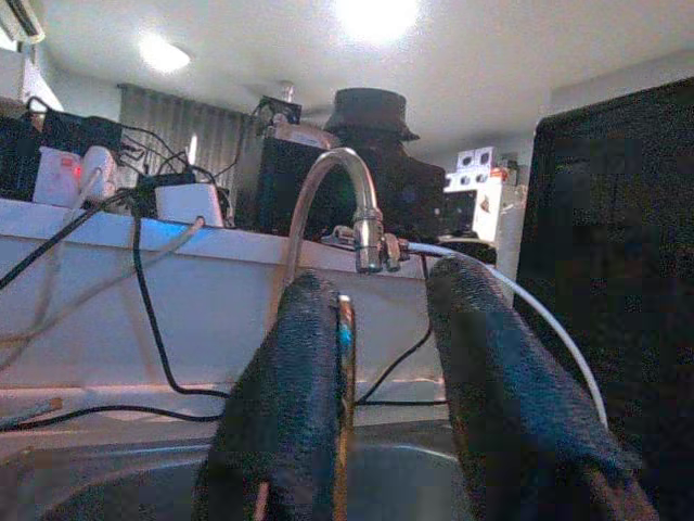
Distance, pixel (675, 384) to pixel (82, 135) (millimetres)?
675mm

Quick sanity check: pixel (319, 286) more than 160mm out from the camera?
No

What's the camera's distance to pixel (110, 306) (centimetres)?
48.3cm

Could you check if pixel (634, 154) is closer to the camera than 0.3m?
No

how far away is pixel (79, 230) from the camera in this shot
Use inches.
17.6in

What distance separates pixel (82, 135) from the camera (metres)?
0.488m

